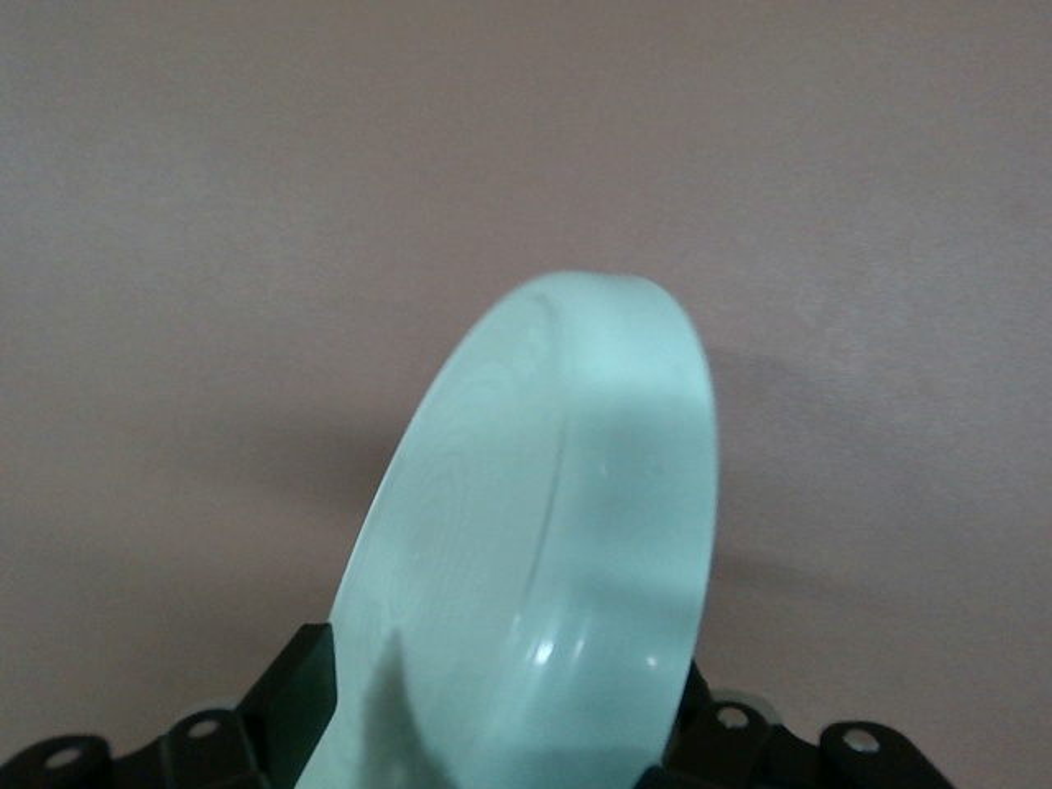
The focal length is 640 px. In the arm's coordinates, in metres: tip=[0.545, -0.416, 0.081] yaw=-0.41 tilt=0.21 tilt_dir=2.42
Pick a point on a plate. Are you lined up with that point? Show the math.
Plate: pixel (516, 609)
Going straight down, the gripper lands at: (491, 642)
Offset right in the image ≈ 0.021 m
Offset up in the image ≈ 0.030 m
Image right, in the arm's axes = (cos(yaw), sin(yaw)) = (cos(-0.41), sin(-0.41)) = (0.917, -0.399)
Image up, in the arm's axes = (-sin(yaw), cos(yaw)) = (0.399, 0.917)
Move = offset right * image right + offset up * image up = 0.021 * (0.917, -0.399) + 0.030 * (0.399, 0.917) = (0.031, 0.019) m
Target = tip + move = (0.545, -0.416) + (0.031, 0.019) = (0.576, -0.397) m
Length of the move = sqrt(0.031^2 + 0.019^2) = 0.036 m
Lined up (within 0.02 m)? 0.036 >= 0.02, so no
